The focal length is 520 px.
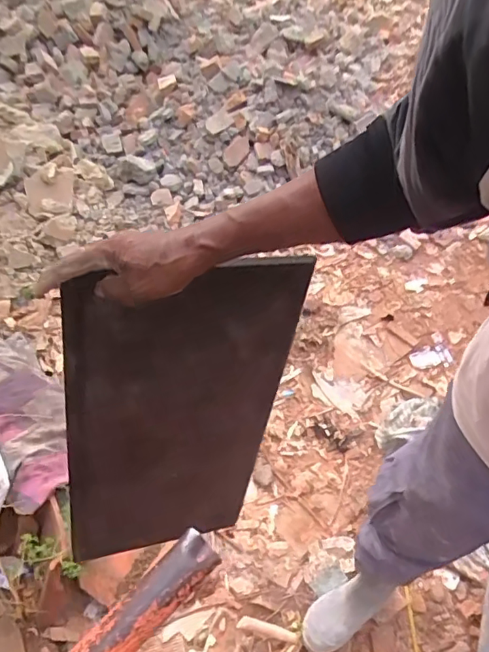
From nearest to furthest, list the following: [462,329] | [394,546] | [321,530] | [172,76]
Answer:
[394,546], [321,530], [462,329], [172,76]

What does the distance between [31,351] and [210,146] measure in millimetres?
1095

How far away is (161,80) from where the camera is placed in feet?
7.918

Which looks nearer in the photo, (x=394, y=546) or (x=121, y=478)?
(x=121, y=478)

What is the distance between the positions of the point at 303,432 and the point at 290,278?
0.925 m

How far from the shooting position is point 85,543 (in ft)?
2.622

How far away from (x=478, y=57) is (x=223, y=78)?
2.177 metres

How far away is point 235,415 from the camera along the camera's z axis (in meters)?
0.762

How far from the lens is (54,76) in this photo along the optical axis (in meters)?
2.510

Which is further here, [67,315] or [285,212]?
[67,315]

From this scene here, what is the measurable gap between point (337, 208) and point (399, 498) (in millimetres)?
493

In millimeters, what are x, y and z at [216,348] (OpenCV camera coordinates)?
(-35, 28, 653)

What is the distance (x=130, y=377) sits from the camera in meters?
0.631

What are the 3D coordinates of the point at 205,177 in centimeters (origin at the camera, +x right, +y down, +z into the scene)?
(-15.6, -59.5, 211.9)

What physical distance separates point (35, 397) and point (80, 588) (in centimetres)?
48.3

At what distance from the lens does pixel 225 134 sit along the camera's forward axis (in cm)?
213.6

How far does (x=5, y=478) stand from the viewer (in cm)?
115.6

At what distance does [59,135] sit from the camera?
7.612 ft

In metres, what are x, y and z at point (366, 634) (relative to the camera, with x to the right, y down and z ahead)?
(0.267, 0.675, 1.130)

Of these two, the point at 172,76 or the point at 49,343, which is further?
the point at 172,76

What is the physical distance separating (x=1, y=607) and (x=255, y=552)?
57.4 centimetres

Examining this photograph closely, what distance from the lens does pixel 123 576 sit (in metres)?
1.180

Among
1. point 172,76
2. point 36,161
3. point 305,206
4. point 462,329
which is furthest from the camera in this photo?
point 172,76
